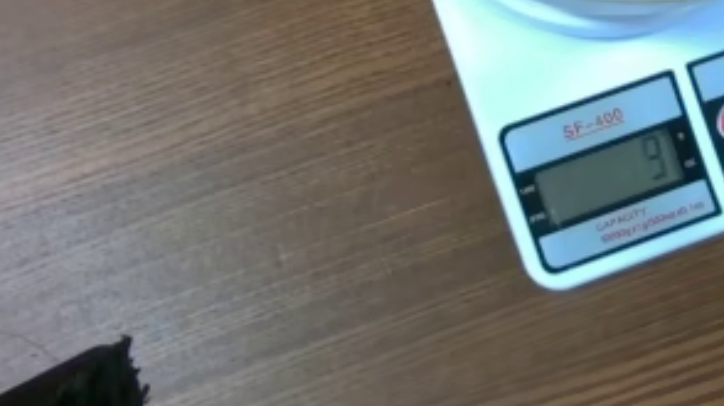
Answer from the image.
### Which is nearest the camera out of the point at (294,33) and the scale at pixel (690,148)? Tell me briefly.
That's the scale at pixel (690,148).

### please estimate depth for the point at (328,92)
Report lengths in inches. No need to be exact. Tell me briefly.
That's 12 in.

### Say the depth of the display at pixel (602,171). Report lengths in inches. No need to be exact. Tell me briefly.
That's 11 in.

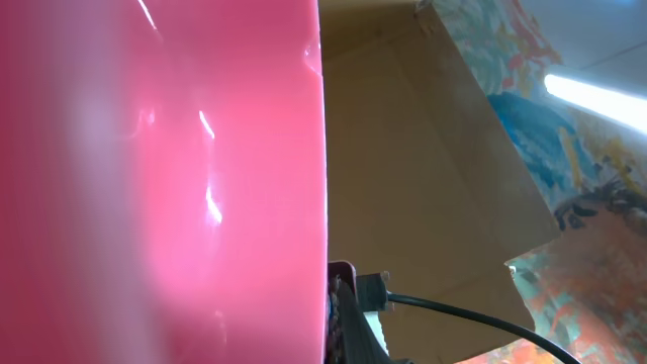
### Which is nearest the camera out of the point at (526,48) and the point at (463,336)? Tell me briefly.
That's the point at (463,336).

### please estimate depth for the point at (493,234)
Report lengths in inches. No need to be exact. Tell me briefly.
That's 29 in.

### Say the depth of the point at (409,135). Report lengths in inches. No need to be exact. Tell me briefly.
That's 32 in.

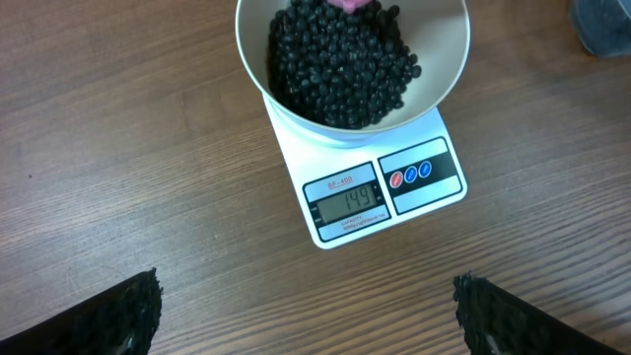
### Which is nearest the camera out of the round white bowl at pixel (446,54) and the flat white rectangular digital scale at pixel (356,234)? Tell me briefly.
That's the round white bowl.

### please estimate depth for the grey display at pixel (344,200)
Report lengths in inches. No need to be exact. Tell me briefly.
That's 11 in.

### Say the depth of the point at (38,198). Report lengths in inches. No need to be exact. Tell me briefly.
That's 12 in.

